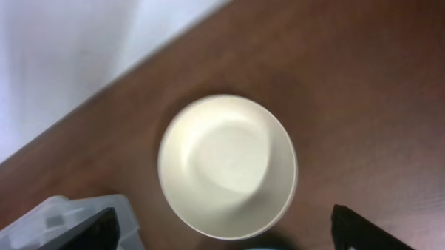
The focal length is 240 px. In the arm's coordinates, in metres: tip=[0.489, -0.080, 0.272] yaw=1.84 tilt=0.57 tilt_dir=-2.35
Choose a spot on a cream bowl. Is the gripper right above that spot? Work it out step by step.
Cream bowl: at (227, 166)
Spot straight below the gripper: (276, 166)
Error right in the image: about -0.077 m
Error up in the image: about -0.002 m
Image right, in the arm's axes = (cos(yaw), sin(yaw)) = (cos(1.84), sin(1.84)) = (-0.266, 0.964)
Image up, in the arm's axes = (-sin(yaw), cos(yaw)) = (-0.964, -0.266)
Move = error right * image right + error up * image up = -0.077 * (-0.266, 0.964) + (-0.002) * (-0.964, -0.266) = (0.022, -0.074) m
New position = tip + move = (0.489, -0.080) + (0.022, -0.074) = (0.511, -0.154) m
Length of the move = sqrt(0.022^2 + (-0.074)^2) = 0.077 m
Lined up (within 0.02 m)? 0.077 >= 0.02, so no
